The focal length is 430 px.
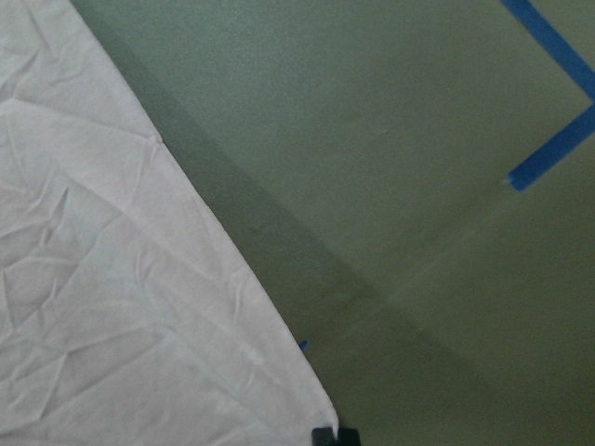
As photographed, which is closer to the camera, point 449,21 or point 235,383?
point 235,383

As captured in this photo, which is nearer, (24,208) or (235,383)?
(235,383)

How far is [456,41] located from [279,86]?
8.7 centimetres

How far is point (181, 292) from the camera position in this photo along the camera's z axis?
19.3 centimetres

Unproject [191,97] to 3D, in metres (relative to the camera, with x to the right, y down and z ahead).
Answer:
(-0.052, -0.061, 0.209)

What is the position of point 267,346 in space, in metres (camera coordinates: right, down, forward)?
(-0.013, 0.051, 0.176)

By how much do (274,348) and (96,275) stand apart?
94 millimetres

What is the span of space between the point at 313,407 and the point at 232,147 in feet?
0.40

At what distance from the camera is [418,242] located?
0.20 m

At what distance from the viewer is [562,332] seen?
191mm

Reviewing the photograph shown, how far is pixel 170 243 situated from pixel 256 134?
65 millimetres

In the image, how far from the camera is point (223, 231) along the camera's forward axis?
0.633 ft

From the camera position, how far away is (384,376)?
19.3 cm

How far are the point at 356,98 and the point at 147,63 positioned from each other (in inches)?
4.09

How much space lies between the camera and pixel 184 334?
0.632ft

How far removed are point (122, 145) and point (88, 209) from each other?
0.113 feet

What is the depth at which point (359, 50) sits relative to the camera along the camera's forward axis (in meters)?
0.21

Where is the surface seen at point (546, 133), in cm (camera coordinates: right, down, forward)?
(11.5, -4.1, 19.9)

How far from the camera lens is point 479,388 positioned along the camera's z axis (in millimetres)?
191

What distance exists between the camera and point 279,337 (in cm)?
17.3
